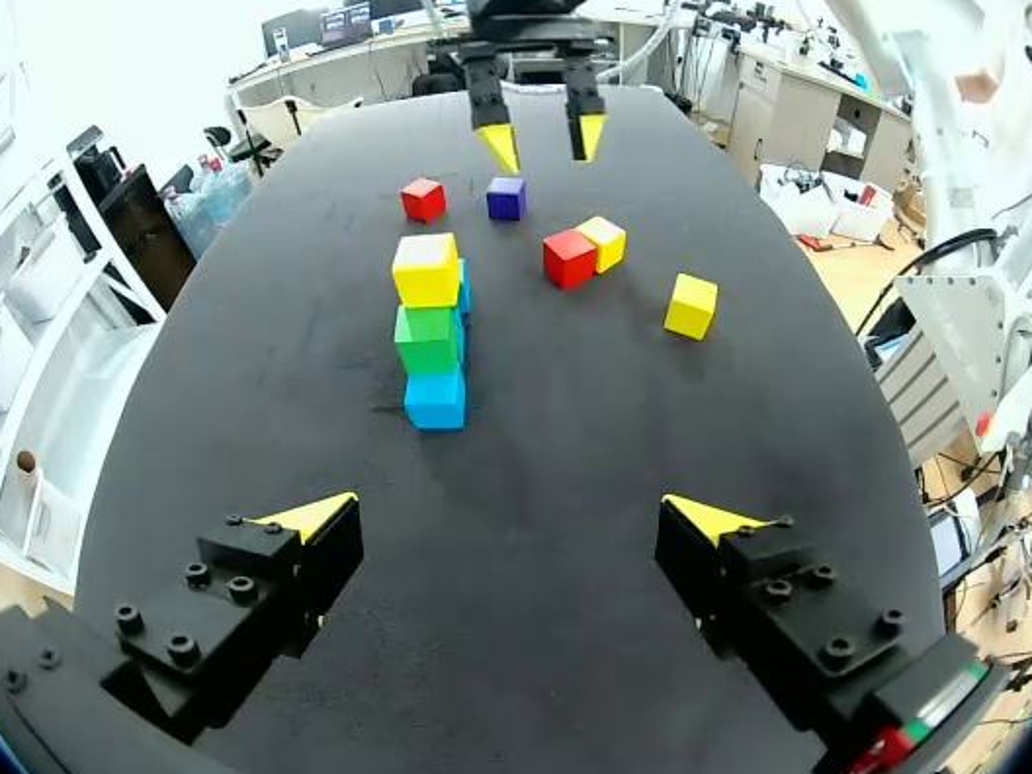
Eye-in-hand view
**Which direction, right or left, would a robot push the small yellow cube located at (602, 233) to get it to the blue cube located at (434, 395)?
A. right
B. left**
B

**To get to the green cube located at (425, 333), must the small yellow cube located at (602, 233) move right or left in the picture?
A. right
B. left**
B

**How should the purple cube located at (509, 194) be displaced, using the camera's left/right, up/down and forward/back directions, so that it sits where the green cube located at (425, 333) is?
A. right 1.8 inches, then down 5.2 inches, then back 5.4 inches
B. left 1.8 inches, then down 5.2 inches, then back 5.4 inches
C. right 1.8 inches, then up 5.2 inches, then back 5.4 inches
D. left 1.8 inches, then up 5.2 inches, then back 5.4 inches**
B

